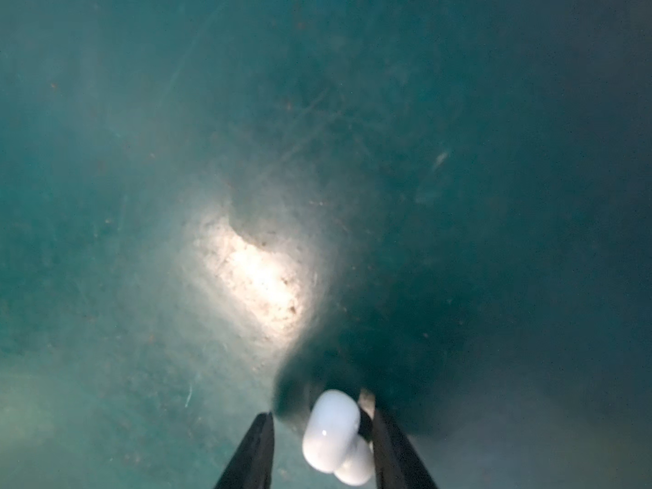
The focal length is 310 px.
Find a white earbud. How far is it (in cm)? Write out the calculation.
Pixel: (336, 449)
Endpoints: (302, 450), (357, 434)
Span in the image = √((357 − 302)² + (450 − 434)²) = 57 px
Actual span ≈ 1.6 cm
Distance = focal length × actual span ÷ span in the image = 310 × 1.6 ÷ 57 = 8.7 cm
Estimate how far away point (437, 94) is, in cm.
7.3
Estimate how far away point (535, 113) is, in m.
0.07
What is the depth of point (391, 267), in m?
0.08
